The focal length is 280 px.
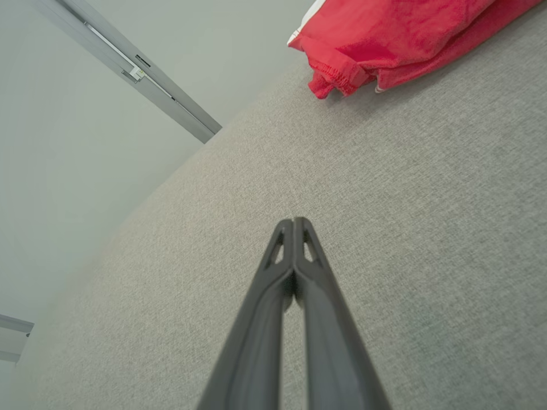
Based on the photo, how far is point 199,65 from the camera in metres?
0.648

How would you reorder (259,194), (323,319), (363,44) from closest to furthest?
(323,319) → (363,44) → (259,194)

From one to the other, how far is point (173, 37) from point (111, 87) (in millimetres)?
180

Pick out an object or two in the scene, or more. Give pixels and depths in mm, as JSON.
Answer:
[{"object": "red garment", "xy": [403, 39], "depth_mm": 173}]

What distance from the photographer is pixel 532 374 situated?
97mm

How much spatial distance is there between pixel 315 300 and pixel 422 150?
13.5 centimetres

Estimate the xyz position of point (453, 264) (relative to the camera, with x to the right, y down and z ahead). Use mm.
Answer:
(83, 28, 126)

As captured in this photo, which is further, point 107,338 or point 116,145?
point 116,145

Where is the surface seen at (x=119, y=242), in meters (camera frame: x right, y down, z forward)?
(-0.232, 0.057, 0.429)

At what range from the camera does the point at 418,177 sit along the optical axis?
156mm

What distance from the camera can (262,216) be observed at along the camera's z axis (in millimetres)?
227

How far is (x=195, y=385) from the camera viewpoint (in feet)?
0.633

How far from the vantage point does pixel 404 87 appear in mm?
194

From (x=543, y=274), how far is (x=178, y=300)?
0.242 meters

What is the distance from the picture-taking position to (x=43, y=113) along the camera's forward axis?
24.35 inches

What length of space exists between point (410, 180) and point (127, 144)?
0.718m

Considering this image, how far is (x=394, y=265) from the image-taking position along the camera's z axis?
14.4cm

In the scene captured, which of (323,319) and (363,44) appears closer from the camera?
(323,319)
